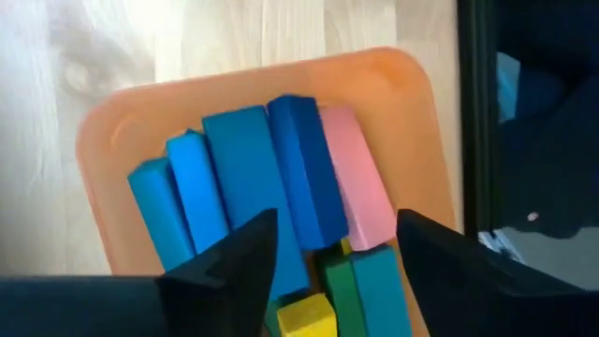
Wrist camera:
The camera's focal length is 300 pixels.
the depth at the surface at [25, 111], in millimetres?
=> Approximately 141 mm.
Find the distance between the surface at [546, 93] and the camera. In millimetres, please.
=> Approximately 213 mm.
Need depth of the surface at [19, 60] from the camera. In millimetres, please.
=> Approximately 139 mm.
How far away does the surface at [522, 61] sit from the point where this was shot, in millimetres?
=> Approximately 206 mm.
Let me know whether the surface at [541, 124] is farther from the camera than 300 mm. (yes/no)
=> No.
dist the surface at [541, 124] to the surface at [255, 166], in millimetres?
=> Approximately 211 mm.
